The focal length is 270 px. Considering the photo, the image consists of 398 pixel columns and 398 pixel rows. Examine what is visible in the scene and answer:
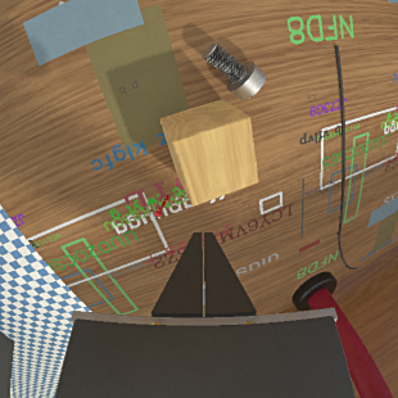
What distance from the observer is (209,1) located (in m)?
0.167

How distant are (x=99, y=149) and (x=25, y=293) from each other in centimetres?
147.0

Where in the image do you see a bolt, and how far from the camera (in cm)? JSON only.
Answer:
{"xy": [236, 72], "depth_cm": 18.4}

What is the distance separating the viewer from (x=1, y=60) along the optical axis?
144 millimetres

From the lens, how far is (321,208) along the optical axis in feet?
1.076

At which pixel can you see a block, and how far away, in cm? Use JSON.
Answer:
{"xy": [211, 150], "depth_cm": 17.7}

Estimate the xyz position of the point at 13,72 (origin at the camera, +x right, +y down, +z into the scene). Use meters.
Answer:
(-0.138, -0.095, 0.152)

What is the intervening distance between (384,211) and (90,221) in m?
0.447

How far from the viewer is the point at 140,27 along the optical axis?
166mm

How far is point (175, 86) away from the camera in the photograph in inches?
7.83

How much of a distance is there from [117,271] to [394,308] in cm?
57.1

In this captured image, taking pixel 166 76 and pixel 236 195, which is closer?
pixel 166 76

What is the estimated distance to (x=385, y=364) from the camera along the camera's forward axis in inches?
14.50

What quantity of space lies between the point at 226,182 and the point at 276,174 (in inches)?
4.01

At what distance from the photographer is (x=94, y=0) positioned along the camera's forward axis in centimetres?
14.5

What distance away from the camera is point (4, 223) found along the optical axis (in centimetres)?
99.1

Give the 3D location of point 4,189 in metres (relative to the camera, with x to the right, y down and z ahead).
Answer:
(-0.173, -0.010, 0.197)
